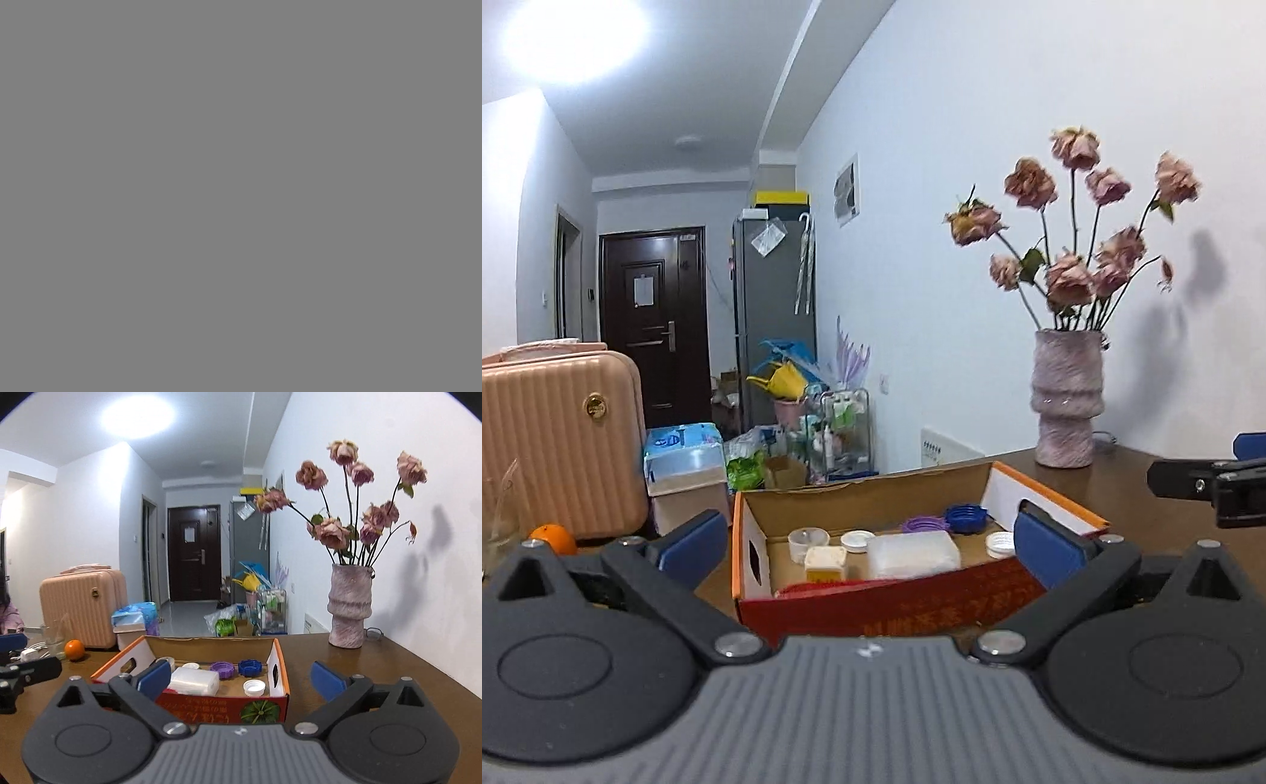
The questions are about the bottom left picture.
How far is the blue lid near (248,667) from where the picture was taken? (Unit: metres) About 0.478 m.
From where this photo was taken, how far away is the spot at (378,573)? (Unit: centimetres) About 72.9 cm.
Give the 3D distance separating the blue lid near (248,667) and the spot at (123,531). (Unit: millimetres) About 2900 mm.
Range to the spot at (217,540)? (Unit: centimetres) About 469.3 cm.
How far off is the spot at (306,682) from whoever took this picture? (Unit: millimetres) About 451 mm.
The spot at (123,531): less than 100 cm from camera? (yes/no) No.
